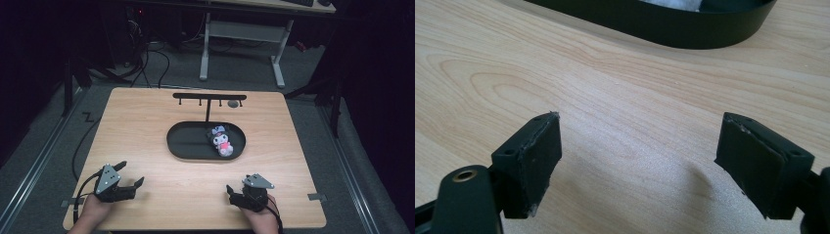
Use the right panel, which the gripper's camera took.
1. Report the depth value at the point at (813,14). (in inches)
7.7 in
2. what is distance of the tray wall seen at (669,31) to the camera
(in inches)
6.1 in
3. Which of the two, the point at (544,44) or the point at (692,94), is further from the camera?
the point at (544,44)
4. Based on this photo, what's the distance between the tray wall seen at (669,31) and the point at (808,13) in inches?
5.8 in
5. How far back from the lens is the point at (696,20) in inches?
5.7 in
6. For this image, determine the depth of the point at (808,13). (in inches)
7.7 in
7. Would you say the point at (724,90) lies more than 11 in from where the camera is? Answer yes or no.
no
